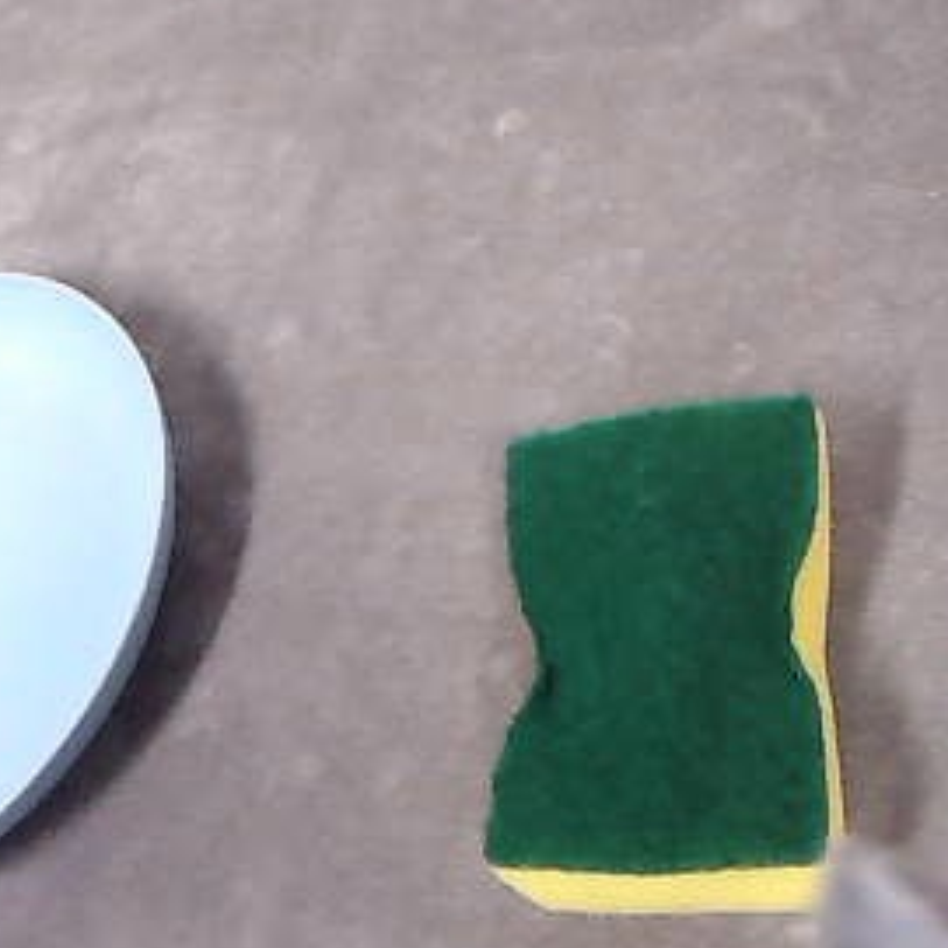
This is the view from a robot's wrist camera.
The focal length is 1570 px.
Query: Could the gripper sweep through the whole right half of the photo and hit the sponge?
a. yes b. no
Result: a
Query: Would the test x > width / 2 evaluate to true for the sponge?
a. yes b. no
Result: a
